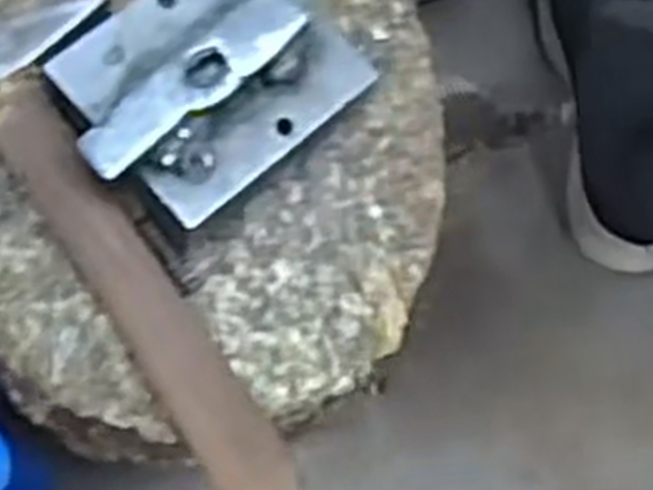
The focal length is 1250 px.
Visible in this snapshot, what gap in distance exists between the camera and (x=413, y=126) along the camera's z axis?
49.5 centimetres

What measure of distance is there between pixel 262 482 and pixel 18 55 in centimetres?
17.9

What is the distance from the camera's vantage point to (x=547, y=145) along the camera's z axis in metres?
0.835

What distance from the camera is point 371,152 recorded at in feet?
1.607

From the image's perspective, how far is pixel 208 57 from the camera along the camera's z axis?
0.438m

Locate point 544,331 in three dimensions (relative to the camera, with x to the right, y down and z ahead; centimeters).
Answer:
(13.9, 5.4, 81.1)

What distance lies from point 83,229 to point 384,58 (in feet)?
0.462

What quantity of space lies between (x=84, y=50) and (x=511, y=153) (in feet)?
1.436

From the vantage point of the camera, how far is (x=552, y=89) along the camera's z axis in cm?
84.3

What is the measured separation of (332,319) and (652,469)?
0.394 m

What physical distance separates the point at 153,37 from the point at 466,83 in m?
0.419

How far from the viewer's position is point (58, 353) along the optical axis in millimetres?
461

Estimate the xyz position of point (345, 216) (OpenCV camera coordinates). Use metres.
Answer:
(0.007, -0.011, 0.482)

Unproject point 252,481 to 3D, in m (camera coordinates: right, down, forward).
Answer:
(-0.026, 0.080, 0.439)

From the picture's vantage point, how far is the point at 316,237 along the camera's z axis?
1.572ft

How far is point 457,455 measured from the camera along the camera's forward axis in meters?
0.796

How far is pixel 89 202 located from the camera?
450 mm
